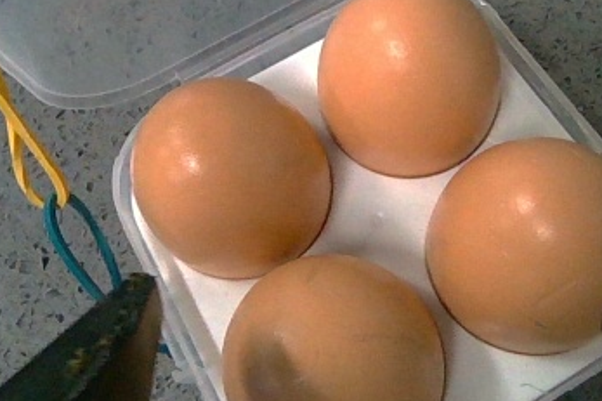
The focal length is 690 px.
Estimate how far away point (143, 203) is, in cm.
14.5
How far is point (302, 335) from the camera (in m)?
0.12
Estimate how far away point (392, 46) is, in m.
0.14
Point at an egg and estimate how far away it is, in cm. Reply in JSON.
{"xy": [408, 63], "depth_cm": 14.2}
